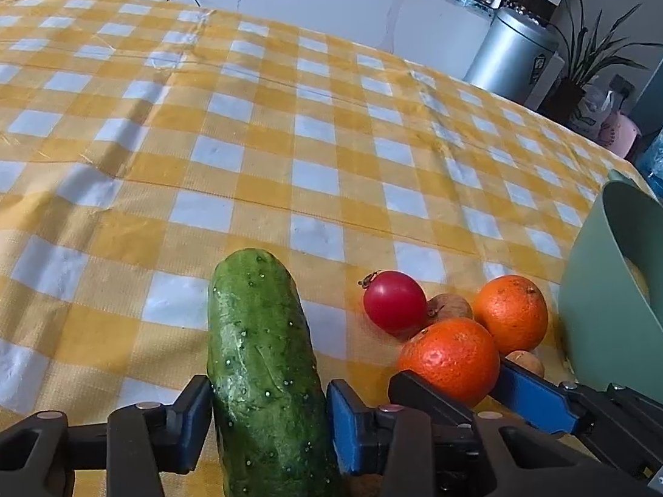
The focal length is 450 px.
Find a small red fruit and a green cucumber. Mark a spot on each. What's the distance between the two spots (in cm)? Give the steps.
Small red fruit: pixel (394, 300), depth ~ 20.4 cm
Green cucumber: pixel (276, 451), depth ~ 12.1 cm
Offset across the image ~ 6.7 cm
Depth offset = 20.4 - 12.1 = 8.3 cm
Distance = sqrt(offset across the image**2 + depth offset**2) = sqrt(6.7**2 + 8.3**2) = 10.7 cm
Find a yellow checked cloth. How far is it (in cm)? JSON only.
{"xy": [23, 185], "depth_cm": 21.6}
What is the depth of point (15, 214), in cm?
20.0
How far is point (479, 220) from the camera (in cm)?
29.8
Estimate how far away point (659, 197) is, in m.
1.749
